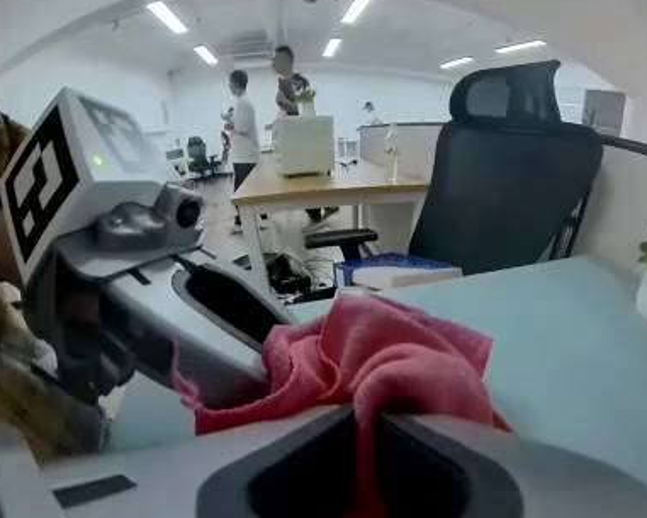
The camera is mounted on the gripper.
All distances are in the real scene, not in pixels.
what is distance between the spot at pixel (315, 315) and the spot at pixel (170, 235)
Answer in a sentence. I get 19.0 cm.
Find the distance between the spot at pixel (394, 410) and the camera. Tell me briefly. 9.1 cm, roughly.
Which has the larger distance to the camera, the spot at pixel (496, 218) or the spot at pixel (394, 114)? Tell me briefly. The spot at pixel (394, 114).
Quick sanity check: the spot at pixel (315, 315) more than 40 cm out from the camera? No.
